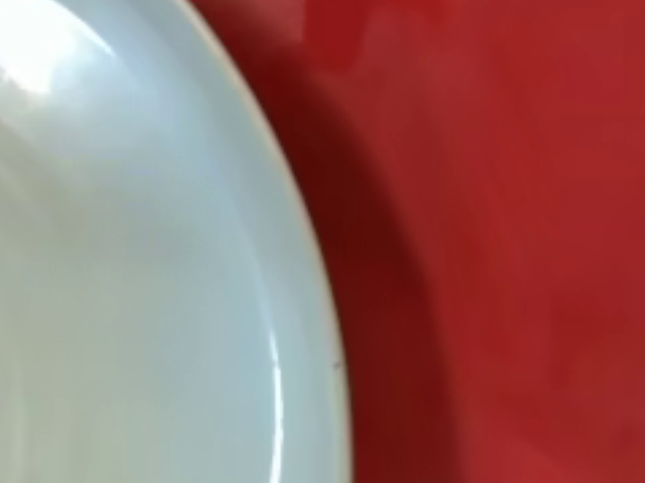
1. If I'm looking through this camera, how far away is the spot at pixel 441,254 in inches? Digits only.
5.2
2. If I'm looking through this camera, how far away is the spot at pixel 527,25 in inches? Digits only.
5.1
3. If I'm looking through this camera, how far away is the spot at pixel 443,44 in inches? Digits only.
5.2
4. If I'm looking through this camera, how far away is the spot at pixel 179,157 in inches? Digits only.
4.9
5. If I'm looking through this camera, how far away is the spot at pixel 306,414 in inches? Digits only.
4.9
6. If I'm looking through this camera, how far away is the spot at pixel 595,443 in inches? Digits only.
5.1
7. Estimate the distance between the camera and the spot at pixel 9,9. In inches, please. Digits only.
4.9
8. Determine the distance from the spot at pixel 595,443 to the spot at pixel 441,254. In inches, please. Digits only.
1.4
